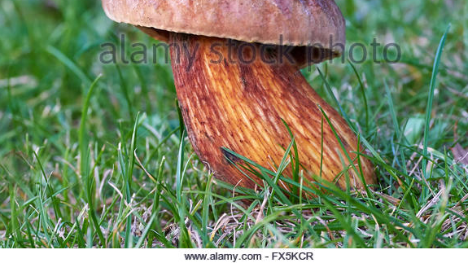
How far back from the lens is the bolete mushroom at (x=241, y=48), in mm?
around 289 mm
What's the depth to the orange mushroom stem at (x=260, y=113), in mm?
around 287 mm
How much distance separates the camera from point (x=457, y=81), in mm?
around 366 mm
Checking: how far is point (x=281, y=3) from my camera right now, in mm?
around 263 mm
